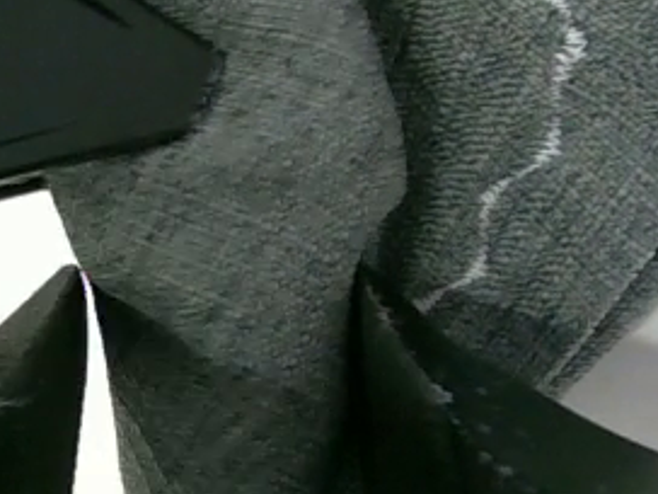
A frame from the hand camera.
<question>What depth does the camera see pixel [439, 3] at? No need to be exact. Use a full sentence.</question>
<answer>The distance between the lens and pixel [439, 3] is 0.13m.</answer>
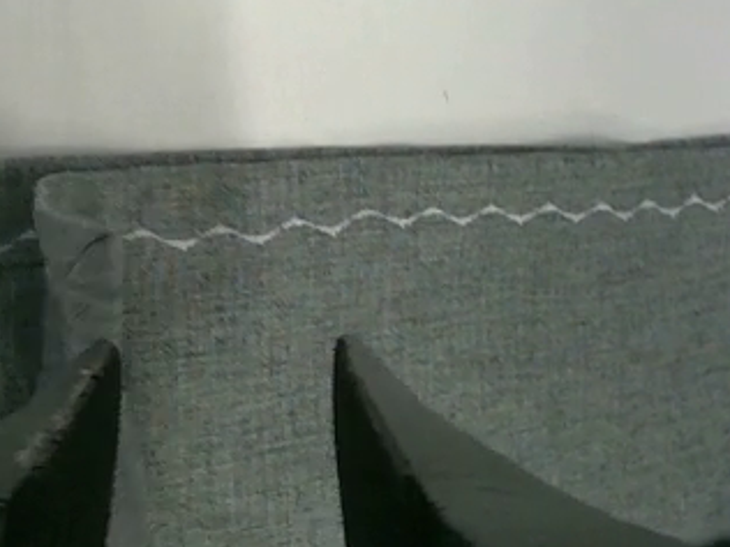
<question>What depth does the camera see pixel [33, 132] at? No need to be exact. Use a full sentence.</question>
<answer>The distance between the lens and pixel [33, 132] is 0.21m.</answer>
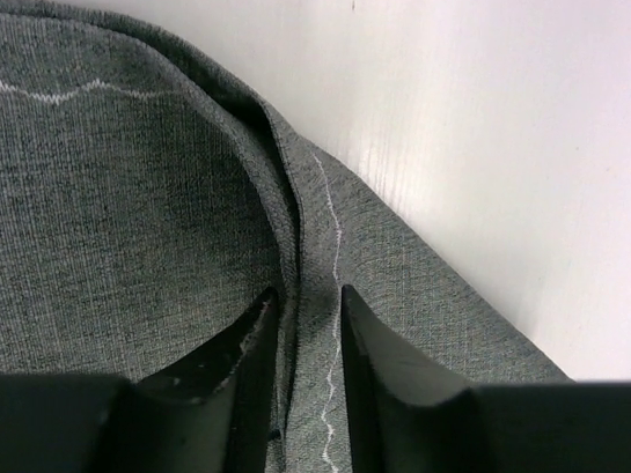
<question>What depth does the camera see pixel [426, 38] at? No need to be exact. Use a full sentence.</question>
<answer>The distance between the lens and pixel [426, 38] is 0.17m.</answer>
